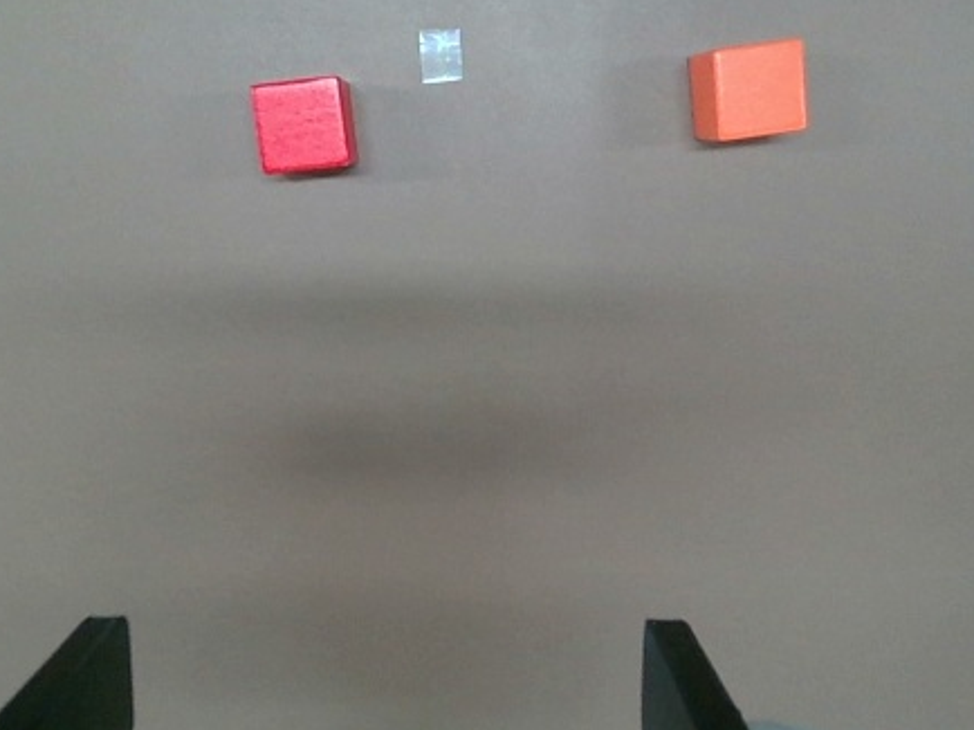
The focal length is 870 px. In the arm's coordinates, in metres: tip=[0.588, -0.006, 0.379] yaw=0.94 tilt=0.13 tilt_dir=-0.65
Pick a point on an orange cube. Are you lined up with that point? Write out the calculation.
Orange cube: at (748, 88)
Going straight down, the gripper lands at: (428, 274)
Offset right in the image: about 0.179 m
Offset up in the image: about 0.107 m
Image right, in the arm's axes = (cos(yaw), sin(yaw)) = (cos(0.94), sin(0.94)) = (0.590, 0.808)
Image up, in the arm's axes = (-sin(yaw), cos(yaw)) = (-0.808, 0.590)
Move = offset right * image right + offset up * image up = 0.179 * (0.590, 0.808) + 0.107 * (-0.808, 0.590) = (0.019, 0.208) m
New position = tip + move = (0.588, -0.006) + (0.019, 0.208) = (0.607, 0.202) m
Distance to move = sqrt(0.019^2 + 0.208^2) = 0.209 m
Lined up (within 0.02 m)? 0.209 >= 0.02, so no
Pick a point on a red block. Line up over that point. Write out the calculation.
Red block: at (299, 115)
Going straight down, the gripper lands at: (428, 274)
Offset right in the image: about -0.067 m
Offset up in the image: about 0.098 m
Image right, in the arm's axes = (cos(yaw), sin(yaw)) = (cos(0.94), sin(0.94)) = (0.590, 0.808)
Image up, in the arm's axes = (-sin(yaw), cos(yaw)) = (-0.808, 0.590)
Move = offset right * image right + offset up * image up = -0.067 * (0.590, 0.808) + 0.098 * (-0.808, 0.590) = (-0.119, 0.004) m
New position = tip + move = (0.588, -0.006) + (-0.119, 0.004) = (0.469, -0.002) m
Distance to move = sqrt((-0.119)^2 + 0.004^2) = 0.119 m
Lined up to begin with (within 0.02 m)? 0.119 >= 0.02, so no
